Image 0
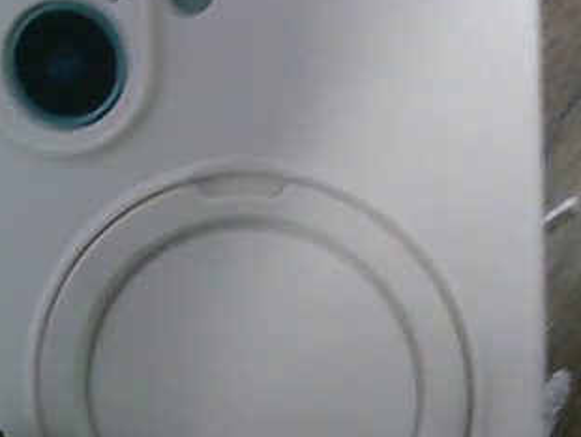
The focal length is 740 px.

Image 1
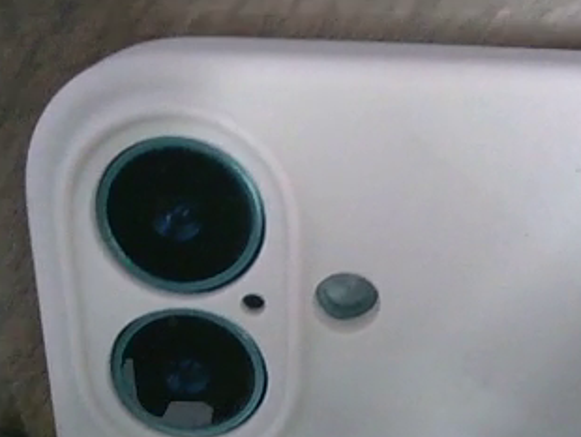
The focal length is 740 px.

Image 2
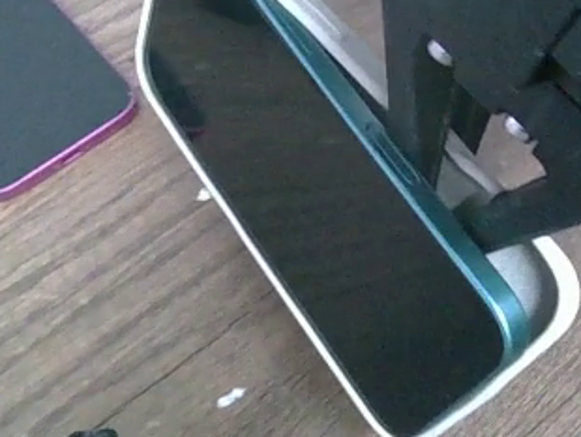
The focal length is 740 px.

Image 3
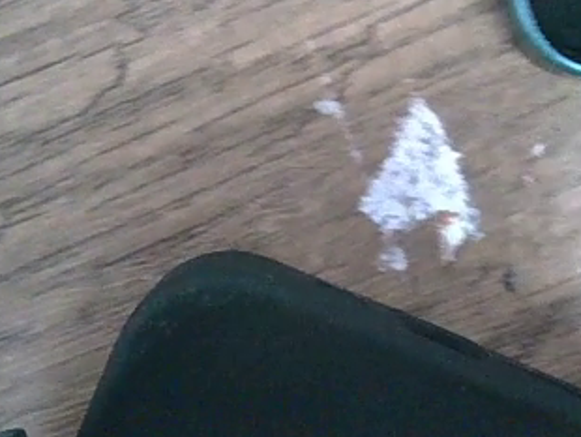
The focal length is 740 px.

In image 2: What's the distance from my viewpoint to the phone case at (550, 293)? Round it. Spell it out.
Sixteen centimetres
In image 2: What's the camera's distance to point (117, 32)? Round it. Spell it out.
Thirty-two centimetres
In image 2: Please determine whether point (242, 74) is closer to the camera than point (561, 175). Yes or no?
No
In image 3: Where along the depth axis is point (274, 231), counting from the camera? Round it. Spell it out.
Ten centimetres
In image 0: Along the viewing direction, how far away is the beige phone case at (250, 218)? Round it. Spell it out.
Nine centimetres
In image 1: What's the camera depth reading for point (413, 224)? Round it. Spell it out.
Seven centimetres
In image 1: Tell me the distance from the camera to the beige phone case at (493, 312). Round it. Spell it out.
Eight centimetres
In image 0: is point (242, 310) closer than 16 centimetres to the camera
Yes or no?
Yes
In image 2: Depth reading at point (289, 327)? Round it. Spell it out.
Twenty-five centimetres
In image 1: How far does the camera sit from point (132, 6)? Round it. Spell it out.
Eight centimetres
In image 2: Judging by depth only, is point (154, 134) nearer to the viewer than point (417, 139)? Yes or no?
No
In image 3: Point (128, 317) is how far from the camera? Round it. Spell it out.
Ten centimetres
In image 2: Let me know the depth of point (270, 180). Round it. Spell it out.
Twenty centimetres
